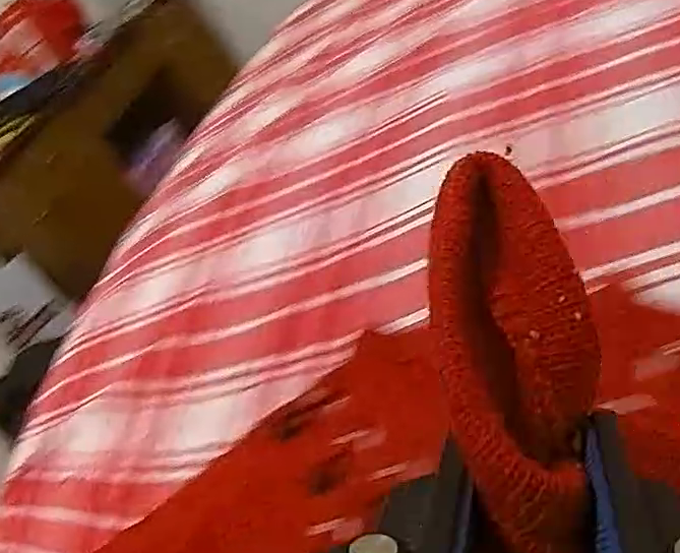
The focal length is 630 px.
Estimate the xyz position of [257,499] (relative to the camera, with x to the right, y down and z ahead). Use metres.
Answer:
(-0.054, 0.129, 0.352)

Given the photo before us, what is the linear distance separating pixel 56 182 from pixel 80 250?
208 millimetres

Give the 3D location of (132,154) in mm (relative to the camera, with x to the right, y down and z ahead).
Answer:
(-747, -410, 2086)

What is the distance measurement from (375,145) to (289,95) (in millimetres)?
315

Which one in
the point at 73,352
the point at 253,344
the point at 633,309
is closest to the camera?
the point at 633,309

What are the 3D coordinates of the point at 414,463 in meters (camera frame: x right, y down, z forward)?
(0.033, 0.091, 0.294)

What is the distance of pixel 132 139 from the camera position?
7.014 ft

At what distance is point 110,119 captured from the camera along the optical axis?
74.13 inches

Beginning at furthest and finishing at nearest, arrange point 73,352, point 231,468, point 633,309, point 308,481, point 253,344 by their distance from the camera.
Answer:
point 73,352
point 253,344
point 231,468
point 308,481
point 633,309

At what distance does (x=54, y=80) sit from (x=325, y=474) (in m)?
1.80

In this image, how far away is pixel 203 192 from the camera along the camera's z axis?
0.73 metres

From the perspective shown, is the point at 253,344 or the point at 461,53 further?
the point at 461,53

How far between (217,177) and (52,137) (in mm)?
1230

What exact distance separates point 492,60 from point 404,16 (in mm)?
294

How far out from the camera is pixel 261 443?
0.38 metres

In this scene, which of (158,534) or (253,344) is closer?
(158,534)

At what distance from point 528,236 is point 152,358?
48.9cm

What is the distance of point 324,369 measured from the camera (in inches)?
15.52

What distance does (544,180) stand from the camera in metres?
0.38

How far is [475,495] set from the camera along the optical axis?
9.5cm

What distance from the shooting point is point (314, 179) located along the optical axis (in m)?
0.59

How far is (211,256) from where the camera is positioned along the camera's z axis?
0.60 metres

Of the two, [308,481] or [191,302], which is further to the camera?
[191,302]
